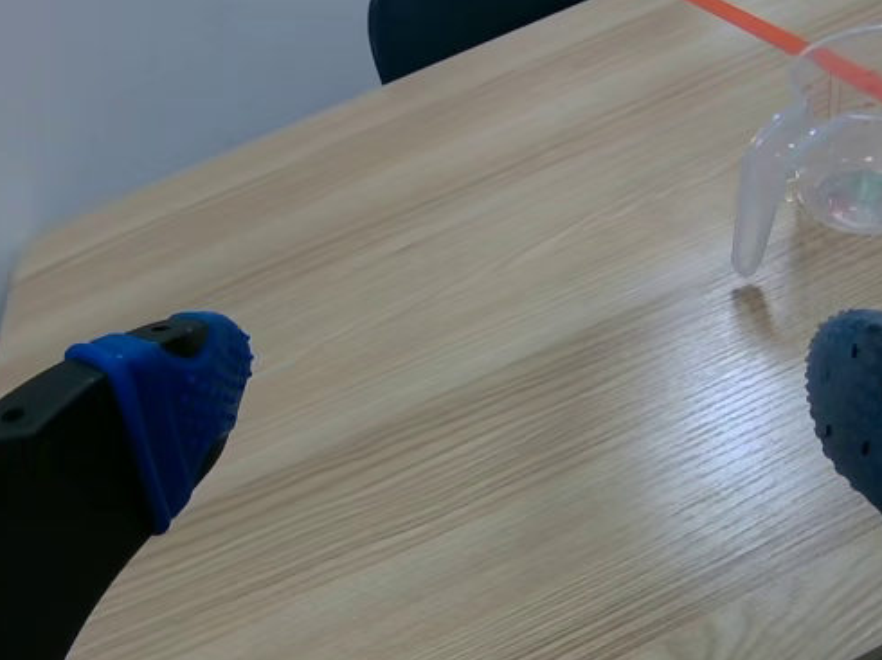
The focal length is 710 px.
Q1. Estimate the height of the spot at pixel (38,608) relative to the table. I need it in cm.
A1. It's 25.0 cm up.

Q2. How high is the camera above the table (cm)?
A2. The camera is at 31.2 cm.

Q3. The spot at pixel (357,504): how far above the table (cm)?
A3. Its height is 0.0 cm.

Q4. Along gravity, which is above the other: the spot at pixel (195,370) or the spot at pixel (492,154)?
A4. It's the spot at pixel (195,370).

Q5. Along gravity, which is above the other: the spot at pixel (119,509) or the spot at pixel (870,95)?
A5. It's the spot at pixel (119,509).

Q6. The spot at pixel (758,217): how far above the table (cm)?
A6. It's 4.3 cm up.

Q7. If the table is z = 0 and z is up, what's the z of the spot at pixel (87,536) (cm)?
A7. It's 24.8 cm up.

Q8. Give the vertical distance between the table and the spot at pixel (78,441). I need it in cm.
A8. It's 25.7 cm up.

